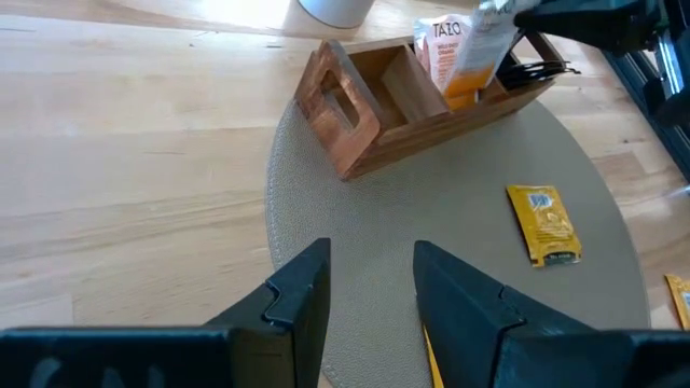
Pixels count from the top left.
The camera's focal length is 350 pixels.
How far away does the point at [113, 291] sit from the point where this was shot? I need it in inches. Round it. 7 inches.
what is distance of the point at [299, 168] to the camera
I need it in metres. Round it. 0.25 metres.
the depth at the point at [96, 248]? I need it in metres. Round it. 0.18 metres.
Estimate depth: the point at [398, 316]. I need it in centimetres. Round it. 23 centimetres.
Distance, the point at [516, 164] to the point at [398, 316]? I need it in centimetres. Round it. 21 centimetres.
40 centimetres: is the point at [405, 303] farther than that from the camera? No.
